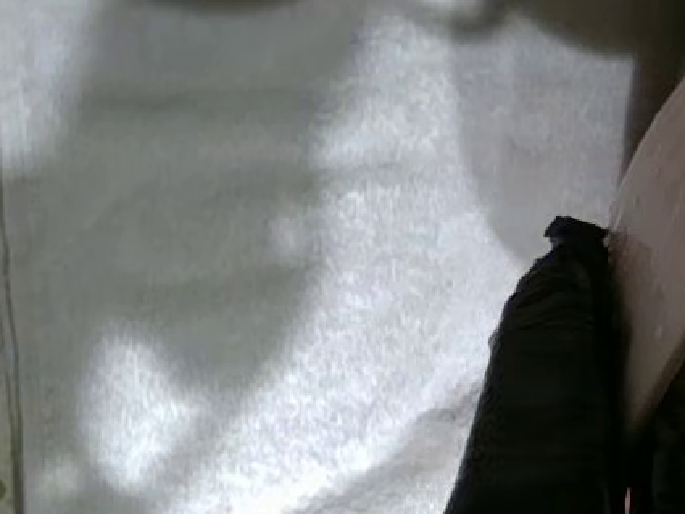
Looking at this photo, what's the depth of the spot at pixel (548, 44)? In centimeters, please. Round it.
35 cm
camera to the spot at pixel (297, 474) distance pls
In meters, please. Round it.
0.37 m
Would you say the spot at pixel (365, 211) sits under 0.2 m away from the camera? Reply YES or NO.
NO
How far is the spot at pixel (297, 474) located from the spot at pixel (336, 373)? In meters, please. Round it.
0.04 m
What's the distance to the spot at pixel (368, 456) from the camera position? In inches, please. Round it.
15 in
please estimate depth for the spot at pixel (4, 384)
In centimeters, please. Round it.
34 cm
